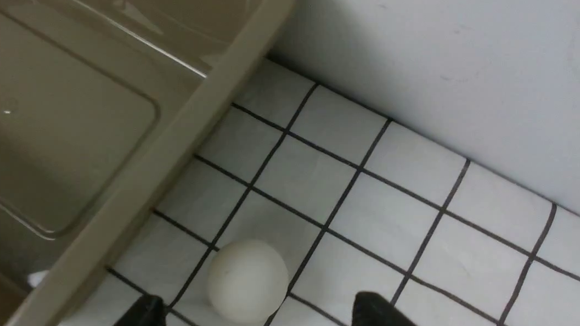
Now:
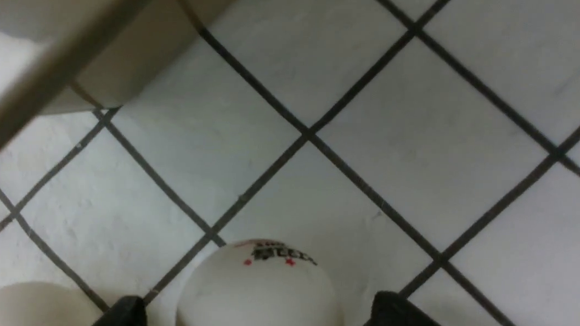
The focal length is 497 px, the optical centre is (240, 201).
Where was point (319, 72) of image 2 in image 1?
[176, 268]
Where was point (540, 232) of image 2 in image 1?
[292, 322]
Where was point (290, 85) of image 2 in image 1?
[163, 277]
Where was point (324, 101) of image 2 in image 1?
[181, 281]
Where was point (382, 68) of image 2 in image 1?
[205, 260]
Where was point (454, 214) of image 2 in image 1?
[253, 323]
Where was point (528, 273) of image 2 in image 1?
out of view
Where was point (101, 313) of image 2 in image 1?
on the gripper
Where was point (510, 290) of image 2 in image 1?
out of view
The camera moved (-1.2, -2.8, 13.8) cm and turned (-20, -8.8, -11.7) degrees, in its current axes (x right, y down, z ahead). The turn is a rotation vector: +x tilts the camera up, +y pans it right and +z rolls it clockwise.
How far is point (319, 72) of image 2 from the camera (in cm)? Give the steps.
Match in image 1: (176, 268)
Lens distortion: small
Without the rotation = (176, 268) rotated by (20, 8.8, 11.7) degrees = (258, 87)
Parallax in x = 258 − 319 = -61 px
Pixels from centre = 258 − 240 = 18 px
Depth = (focal length × move right − pixels from centre × move ahead) ÷ parallax = (497 × (-1.2) − 18 × 13.8) ÷ (-61) = (-596.4 − 248.4) ÷ (-61) = -844.8 ÷ (-61) = 13.8 cm
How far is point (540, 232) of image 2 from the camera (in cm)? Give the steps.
Match in image 1: (292, 322)
Lens distortion: small
Without the rotation = (292, 322) rotated by (20, 8.8, 11.7) degrees = (361, 164)
Parallax in x = 361 − 540 = -179 px
Pixels from centre = 361 − 240 = 121 px
Depth = (focal length × move right − pixels from centre × move ahead) ÷ parallax = (497 × (-1.2) − 121 × 13.8) ÷ (-179) = (-596.4 − 1669.8) ÷ (-179) = -2266.2 ÷ (-179) = 12.7 cm
